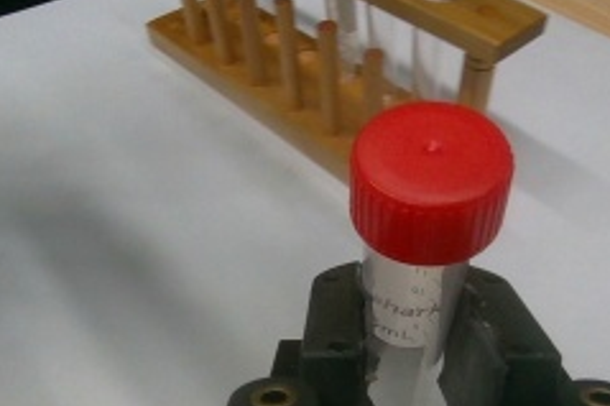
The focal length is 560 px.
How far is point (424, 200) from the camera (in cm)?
6.3
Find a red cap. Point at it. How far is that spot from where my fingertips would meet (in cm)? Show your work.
Where the fingertips would meet: at (395, 315), depth ≈ 11.2 cm
Red cap: at (432, 159), depth ≈ 6.6 cm
Ahead = object depth - fingertip depth = 6.6 - 11.2 = -4.6 cm
Right of the fingertips ≈ 0.1 cm
Down from the fingertips ≈ -2.1 cm
Distance = √(ahead² + right² + down²) = √((-4.6)² + 0.1² + (-2.1)²) = 5.1 cm
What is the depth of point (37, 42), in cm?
37.3
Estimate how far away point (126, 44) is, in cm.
37.2
